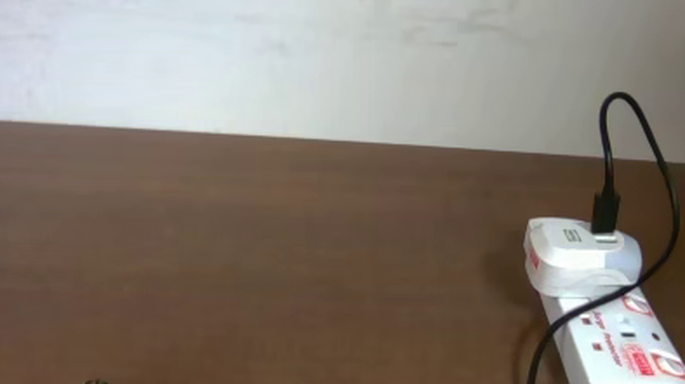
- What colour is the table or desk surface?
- The surface is brown.
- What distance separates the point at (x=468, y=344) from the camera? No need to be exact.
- It's 0.35 m away.
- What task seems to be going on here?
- No clear task is visible, though a cable is plugged into an adapter on a power strip, perhaps to power or charge something.
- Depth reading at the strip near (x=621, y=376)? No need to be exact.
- It's 0.29 m away.
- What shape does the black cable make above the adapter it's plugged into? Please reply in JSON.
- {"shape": "loop"}
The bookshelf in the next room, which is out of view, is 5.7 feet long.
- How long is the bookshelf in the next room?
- The bookshelf in the next room is 5.7 feet long.
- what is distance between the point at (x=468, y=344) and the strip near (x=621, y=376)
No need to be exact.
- 0.09 m or so.
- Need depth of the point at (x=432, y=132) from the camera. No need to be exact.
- 0.62 m or so.
